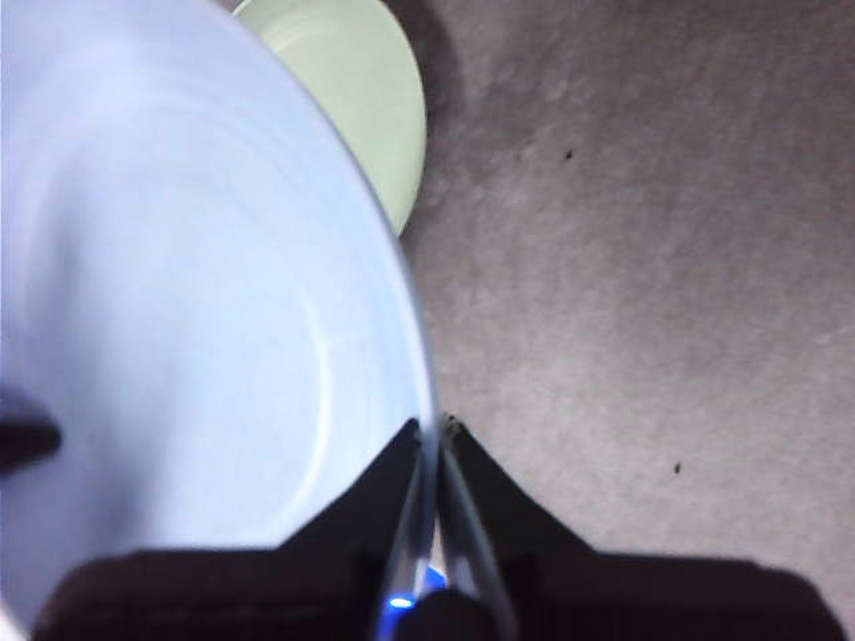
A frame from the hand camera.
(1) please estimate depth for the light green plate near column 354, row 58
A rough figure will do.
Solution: 0.37 metres.
